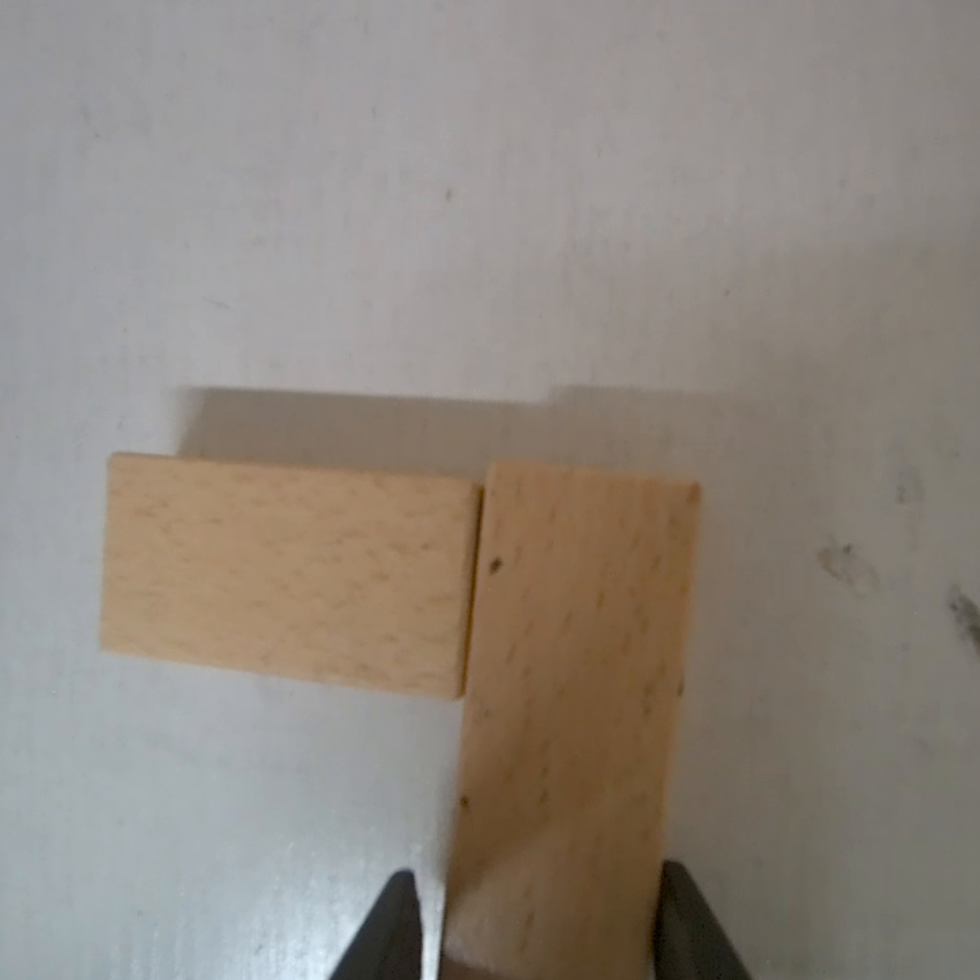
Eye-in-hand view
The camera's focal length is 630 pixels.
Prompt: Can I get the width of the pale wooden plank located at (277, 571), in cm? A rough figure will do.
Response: about 3 cm

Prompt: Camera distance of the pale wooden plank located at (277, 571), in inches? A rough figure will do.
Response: about 4 in

